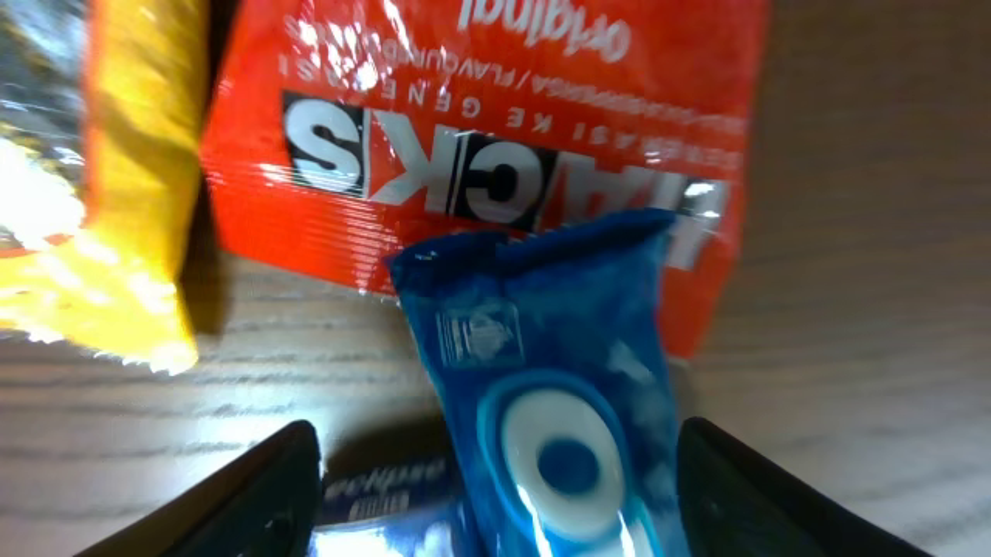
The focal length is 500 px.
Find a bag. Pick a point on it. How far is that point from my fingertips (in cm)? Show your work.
Where the fingertips would meet: at (489, 460), depth ≈ 9.5 cm
Bag: at (421, 118), depth ≈ 9.0 cm
Ahead = object depth − fingertip depth = 9.0 − 9.5 = -0.5 cm
Right of the fingertips ≈ -1.2 cm
Down from the fingertips ≈ -6.3 cm
Straight-line distance = √(ahead² + right² + down²) = √((-0.5)² + (-1.2)² + (-6.3)²) = 6.4 cm
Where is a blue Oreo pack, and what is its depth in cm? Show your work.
Pixel: (531, 311)
Opposite edges: (438, 393), (667, 382)
Span in the image = √((667 − 438)² + (393 − 382)²) = 229 px
True span ≈ 4.3 cm
Distance = focal length × true span ÷ span in the image = 500 × 4.3 ÷ 229 = 9.4 cm
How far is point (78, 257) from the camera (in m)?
0.10
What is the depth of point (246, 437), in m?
0.12
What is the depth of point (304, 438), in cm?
9.0
